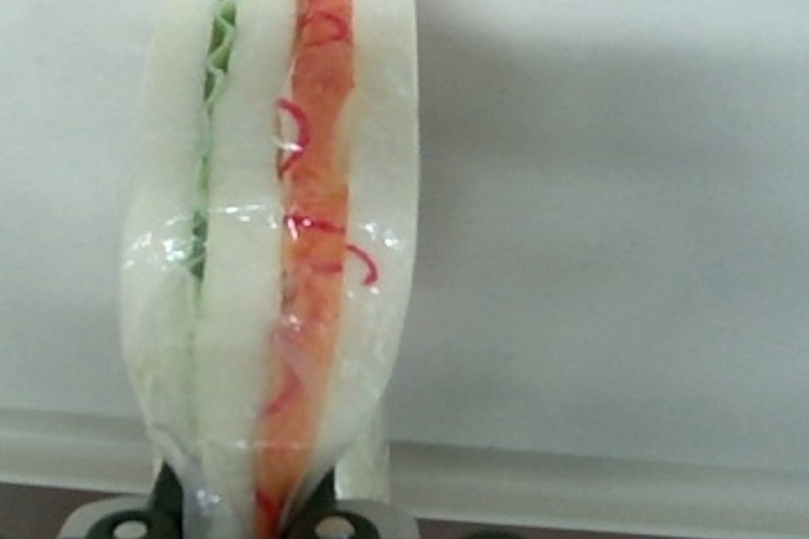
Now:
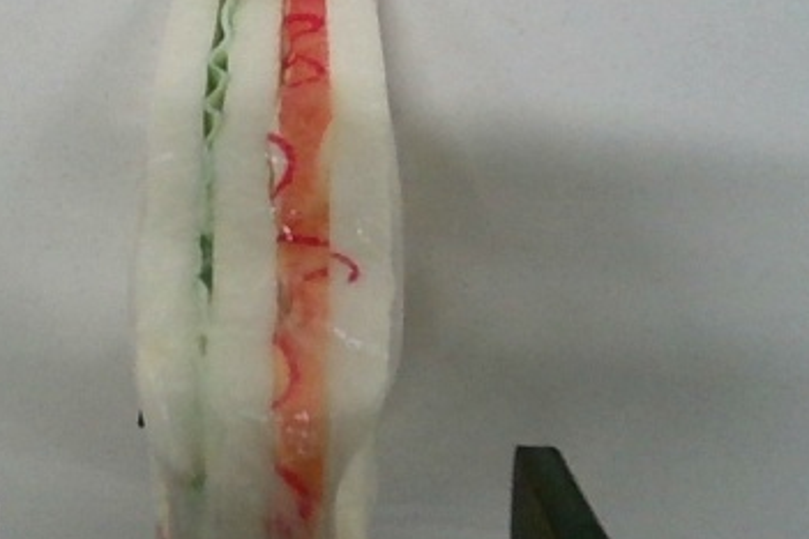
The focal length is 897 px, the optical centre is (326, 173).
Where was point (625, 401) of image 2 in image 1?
[668, 205]
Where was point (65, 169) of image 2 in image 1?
out of view
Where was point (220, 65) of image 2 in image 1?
moved
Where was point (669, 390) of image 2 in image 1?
[713, 190]
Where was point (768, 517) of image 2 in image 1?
out of view
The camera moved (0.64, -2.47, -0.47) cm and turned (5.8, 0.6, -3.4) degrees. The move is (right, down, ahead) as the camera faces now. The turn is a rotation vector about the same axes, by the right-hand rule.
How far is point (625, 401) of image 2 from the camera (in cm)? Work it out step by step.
Same point in image 1: (668, 205)
Lens distortion: small
Without the rotation = (668, 205) rotated by (-5.8, -0.6, 3.4) degrees = (655, 316)
Parallax in y = 316 − 401 = -85 px
Pixels from centre = 316 − 173 = 143 px
Depth = (focal length × move down − pixels from centre × move ahead) / parallax = (897 × (-2.47) − 143 × (-0.47)) / (-85) = (-2215.59 − (-67.21)) / (-85) = -2148.38 / (-85) = 25.3 cm
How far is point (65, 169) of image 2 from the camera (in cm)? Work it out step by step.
Same point in image 1: out of view, so can't triangulate
Depth by eye ≈ 23.6 cm
